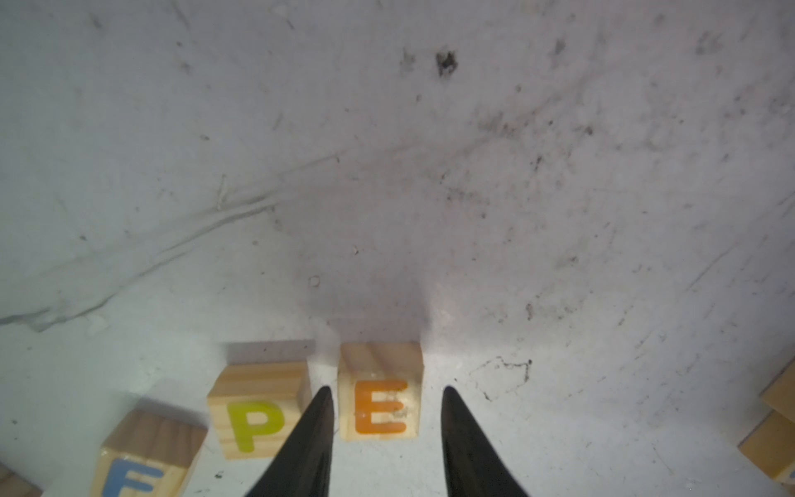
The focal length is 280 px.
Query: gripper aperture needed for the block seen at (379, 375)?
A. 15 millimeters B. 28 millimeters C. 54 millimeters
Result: B.
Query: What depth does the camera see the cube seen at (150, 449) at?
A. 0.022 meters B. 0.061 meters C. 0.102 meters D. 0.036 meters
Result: C.
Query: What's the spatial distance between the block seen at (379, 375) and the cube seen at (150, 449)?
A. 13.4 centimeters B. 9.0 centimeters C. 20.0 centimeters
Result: B.
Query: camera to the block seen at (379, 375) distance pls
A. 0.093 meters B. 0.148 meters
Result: A.
